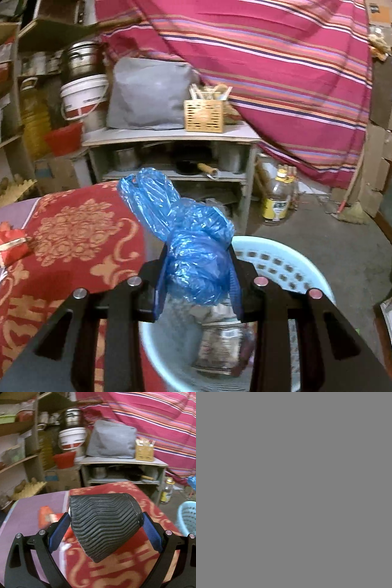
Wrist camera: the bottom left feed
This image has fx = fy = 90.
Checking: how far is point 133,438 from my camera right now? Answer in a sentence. Measured from the camera, point 133,438 is 67.5 cm away.
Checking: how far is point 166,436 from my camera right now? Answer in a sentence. Measured from the camera, point 166,436 is 76.1 cm away.
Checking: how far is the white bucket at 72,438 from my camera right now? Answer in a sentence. Measured from the camera, the white bucket at 72,438 is 81.9 cm away.
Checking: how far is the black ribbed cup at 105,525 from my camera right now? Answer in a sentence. Measured from the camera, the black ribbed cup at 105,525 is 8.8 cm away.
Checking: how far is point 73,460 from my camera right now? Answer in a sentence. Measured from the camera, point 73,460 is 78.5 cm away.
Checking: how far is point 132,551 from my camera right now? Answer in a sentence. Measured from the camera, point 132,551 is 18.2 cm away.
